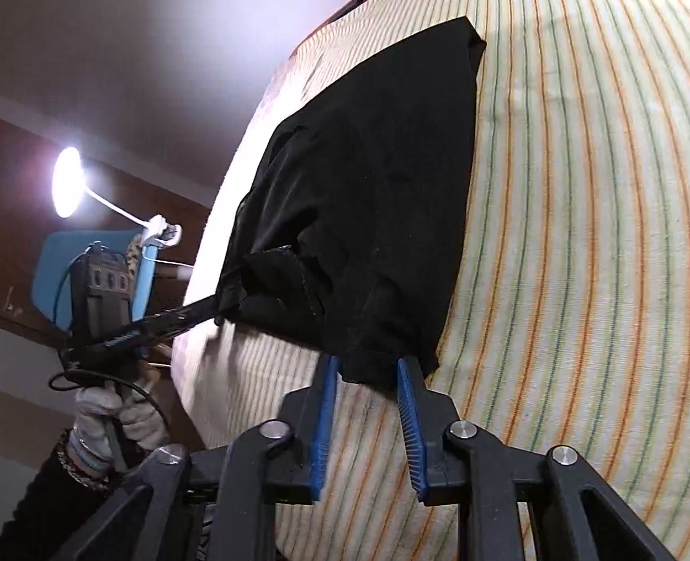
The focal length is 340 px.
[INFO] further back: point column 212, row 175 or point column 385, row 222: Point column 212, row 175
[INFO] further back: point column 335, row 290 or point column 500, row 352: Point column 335, row 290
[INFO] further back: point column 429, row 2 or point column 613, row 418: Point column 429, row 2
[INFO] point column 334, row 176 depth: 0.196 m
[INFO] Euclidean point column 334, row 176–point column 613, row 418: 0.181 m
